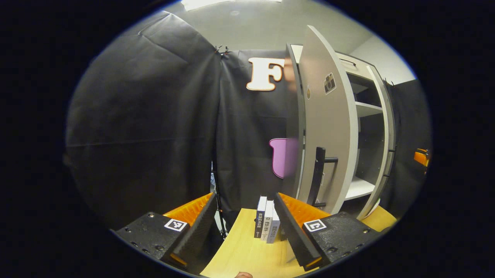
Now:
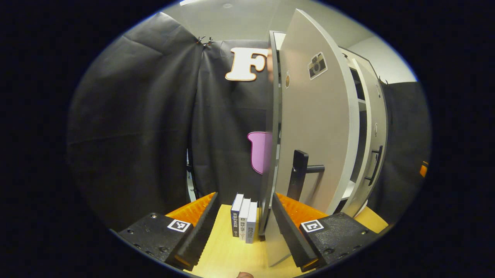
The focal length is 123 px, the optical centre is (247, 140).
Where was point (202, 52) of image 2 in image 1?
[220, 61]
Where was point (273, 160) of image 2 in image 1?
[298, 164]
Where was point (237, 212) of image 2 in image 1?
[263, 212]
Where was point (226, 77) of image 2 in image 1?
[247, 87]
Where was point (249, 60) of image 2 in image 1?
[267, 70]
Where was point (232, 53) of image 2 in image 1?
[251, 63]
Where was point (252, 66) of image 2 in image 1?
[270, 76]
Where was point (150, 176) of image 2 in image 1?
[180, 180]
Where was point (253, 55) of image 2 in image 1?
[270, 65]
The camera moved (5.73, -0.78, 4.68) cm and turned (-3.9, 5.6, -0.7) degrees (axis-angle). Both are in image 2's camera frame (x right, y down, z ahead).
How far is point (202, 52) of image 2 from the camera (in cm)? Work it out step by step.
Same point in image 1: (220, 61)
Lens distortion: too large to triangulate
Depth by eye ≈ 59.6 cm
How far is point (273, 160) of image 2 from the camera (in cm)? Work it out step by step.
Same point in image 1: (298, 164)
Lens distortion: too large to triangulate
Depth by eye ≈ 32.0 cm
